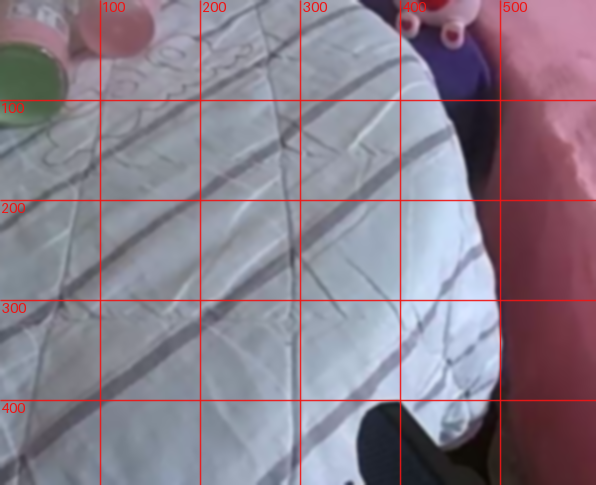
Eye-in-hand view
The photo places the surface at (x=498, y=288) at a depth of sixty-five centimetres.
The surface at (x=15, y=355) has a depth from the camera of twenty-two centimetres.
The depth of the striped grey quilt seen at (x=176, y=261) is twenty-five centimetres.
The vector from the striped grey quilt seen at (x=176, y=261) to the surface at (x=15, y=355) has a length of eight centimetres.
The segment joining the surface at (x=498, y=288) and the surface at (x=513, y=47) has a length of twenty-nine centimetres.
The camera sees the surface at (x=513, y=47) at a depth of sixty-five centimetres.
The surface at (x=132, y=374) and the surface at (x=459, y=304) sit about eighteen centimetres from each other.
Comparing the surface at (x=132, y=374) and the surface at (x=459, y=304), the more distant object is the surface at (x=459, y=304).
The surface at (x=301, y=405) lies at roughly twenty-one centimetres from the camera.
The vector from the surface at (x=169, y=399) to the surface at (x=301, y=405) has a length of five centimetres.
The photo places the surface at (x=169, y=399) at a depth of twenty-one centimetres.
